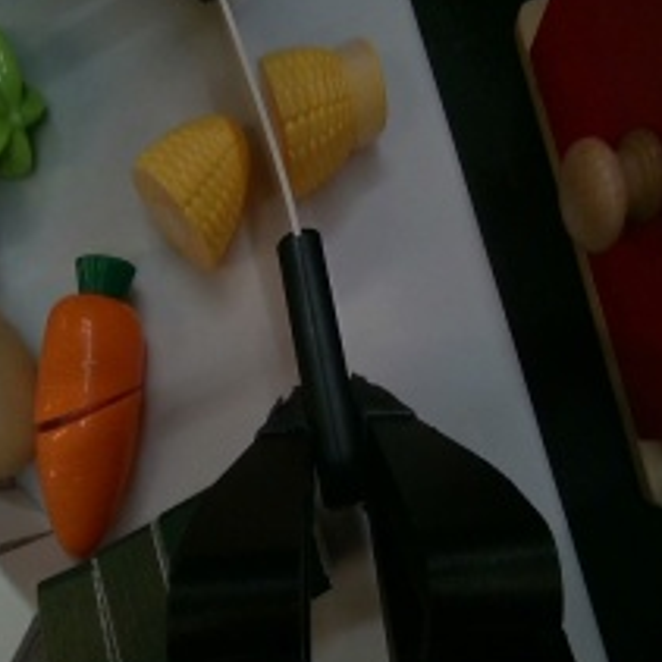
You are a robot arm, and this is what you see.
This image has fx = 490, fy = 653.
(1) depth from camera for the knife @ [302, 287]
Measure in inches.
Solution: The estimated depth of the knife @ [302, 287] from the camera is 4.9in.
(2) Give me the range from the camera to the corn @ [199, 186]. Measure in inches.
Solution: The z-distance from the camera to the corn @ [199, 186] is 6.2in.
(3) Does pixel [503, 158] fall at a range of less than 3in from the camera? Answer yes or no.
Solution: No
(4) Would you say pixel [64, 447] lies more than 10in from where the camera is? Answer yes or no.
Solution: No
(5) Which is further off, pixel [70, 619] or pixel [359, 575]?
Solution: Between pixel [359, 575] and pixel [70, 619], the one that lies farther from the camera is pixel [359, 575].
